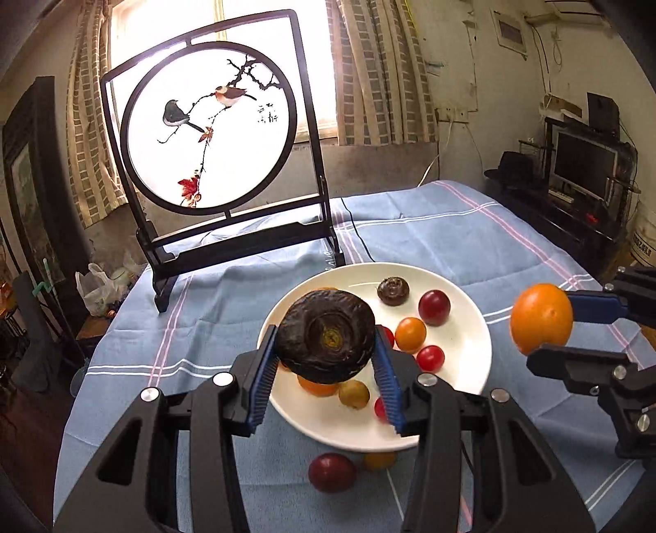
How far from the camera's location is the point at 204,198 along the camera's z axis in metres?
0.38

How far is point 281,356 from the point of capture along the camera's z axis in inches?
4.07

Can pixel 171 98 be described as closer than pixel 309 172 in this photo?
Yes

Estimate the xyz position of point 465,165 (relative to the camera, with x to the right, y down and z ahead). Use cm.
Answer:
(72.7, -53.5, 107.4)

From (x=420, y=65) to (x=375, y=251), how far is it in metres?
0.86

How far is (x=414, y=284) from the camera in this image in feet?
1.09

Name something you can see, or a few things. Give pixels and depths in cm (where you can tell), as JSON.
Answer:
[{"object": "white plate", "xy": [463, 340], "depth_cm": 24.8}, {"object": "black-framed round bird screen", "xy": [209, 131], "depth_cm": 32.6}, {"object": "large dark water chestnut", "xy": [326, 334]}, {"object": "small yellow fruit", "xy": [379, 459], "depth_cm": 15.9}, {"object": "blue striped tablecloth", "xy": [472, 230], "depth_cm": 45.7}, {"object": "black cable", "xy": [357, 234]}]

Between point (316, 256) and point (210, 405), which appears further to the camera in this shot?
point (316, 256)

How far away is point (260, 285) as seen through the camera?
414 millimetres

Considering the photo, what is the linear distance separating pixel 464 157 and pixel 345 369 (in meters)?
1.34

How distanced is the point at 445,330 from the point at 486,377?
0.306ft

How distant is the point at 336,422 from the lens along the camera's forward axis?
0.668ft

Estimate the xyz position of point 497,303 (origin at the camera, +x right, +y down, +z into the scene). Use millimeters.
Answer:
(247, 48, 297)

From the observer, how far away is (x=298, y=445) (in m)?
0.20

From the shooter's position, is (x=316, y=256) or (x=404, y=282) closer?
(x=404, y=282)

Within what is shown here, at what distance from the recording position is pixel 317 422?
19.7 centimetres

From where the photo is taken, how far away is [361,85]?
0.73 metres

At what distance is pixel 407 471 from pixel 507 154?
1313 mm
